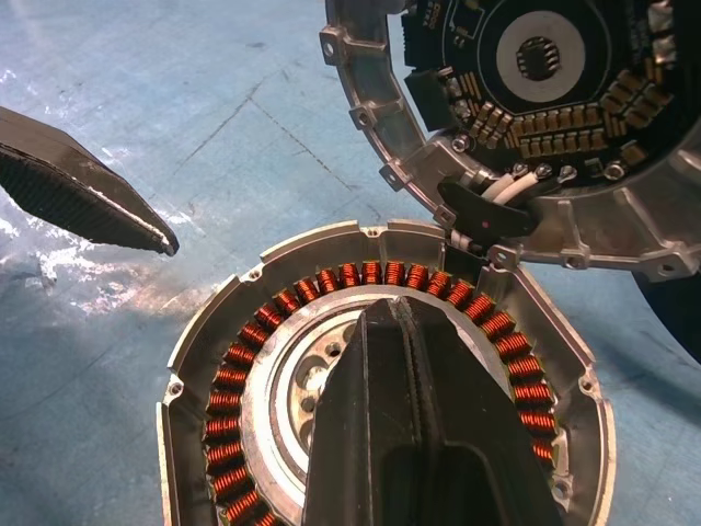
<question>The spot at (671, 305) further away than the spot at (24, 230)?</question>
<answer>no</answer>
<question>Find the distance between the spot at (464, 241) and the camera. Answer in cm. Round it. Spell it out.</question>
<answer>eleven centimetres</answer>
<question>Quick one: depth of the spot at (646, 189)? Answer in cm. Round it. Spell it out.</question>
<answer>seven centimetres</answer>
<question>Looking at this photo, what's the depth of the spot at (101, 323)? Answer in cm. Round it. Spell it out.</question>
<answer>fifteen centimetres</answer>
<question>Verify: the spot at (616, 301) has smaller depth from the camera than the spot at (160, 224).</question>
<answer>no</answer>
<question>Calculate the distance from the spot at (101, 323) to the spot at (671, 305). Answer in cm. Round it. Spell it out.</question>
<answer>seventeen centimetres</answer>
